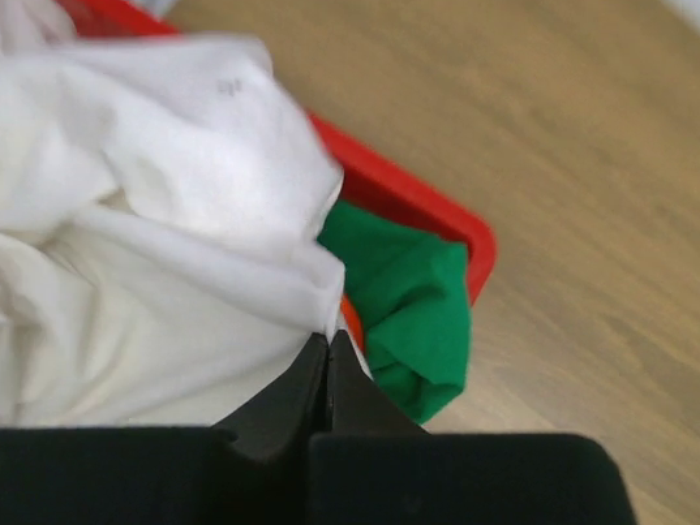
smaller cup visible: No.
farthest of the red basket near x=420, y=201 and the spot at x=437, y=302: The red basket near x=420, y=201.
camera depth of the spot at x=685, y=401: 36.8 cm.
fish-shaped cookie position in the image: Not in frame.
